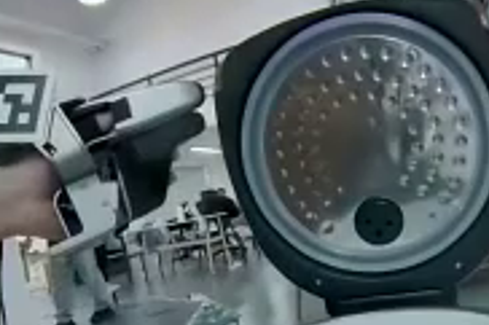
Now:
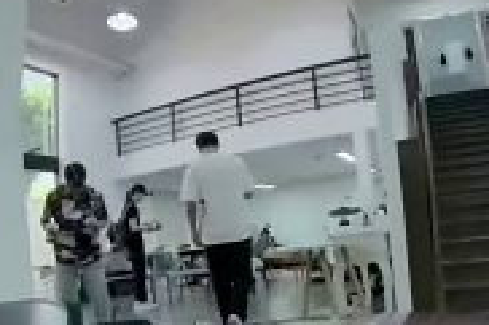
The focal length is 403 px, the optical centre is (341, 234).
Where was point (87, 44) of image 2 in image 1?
[58, 22]
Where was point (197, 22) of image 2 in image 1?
out of view
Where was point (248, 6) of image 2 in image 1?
out of view
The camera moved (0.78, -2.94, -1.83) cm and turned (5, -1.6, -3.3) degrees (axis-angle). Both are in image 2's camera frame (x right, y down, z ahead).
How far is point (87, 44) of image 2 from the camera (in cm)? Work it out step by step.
Same point in image 1: (58, 22)
Lens distortion: too large to triangulate
Depth by eye ≈ 684.0 cm
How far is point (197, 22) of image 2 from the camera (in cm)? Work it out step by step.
Same point in image 1: out of view, so can't triangulate
Depth by eye ≈ 738.1 cm
